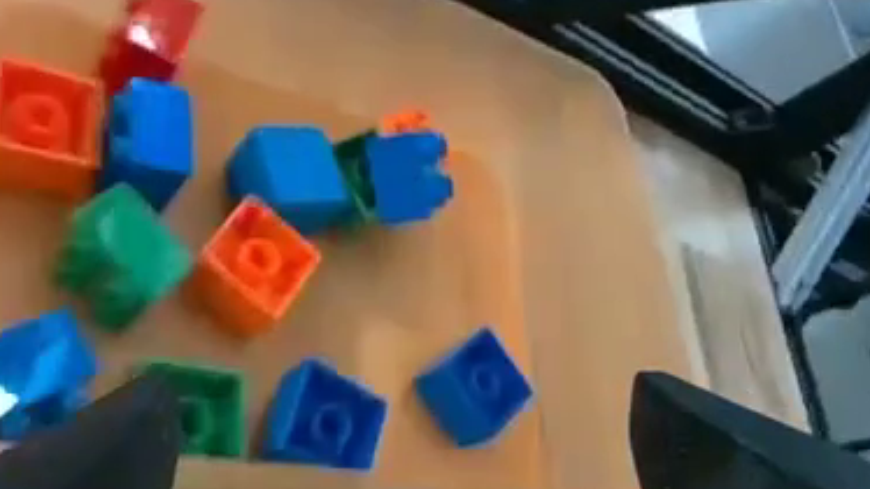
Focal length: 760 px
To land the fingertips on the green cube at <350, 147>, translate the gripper 0.008m left, 0.004m up and 0.194m forward.
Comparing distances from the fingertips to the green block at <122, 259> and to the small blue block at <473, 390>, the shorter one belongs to the green block.
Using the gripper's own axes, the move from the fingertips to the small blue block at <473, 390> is 0.037m right, 0.076m down and 0.148m forward.
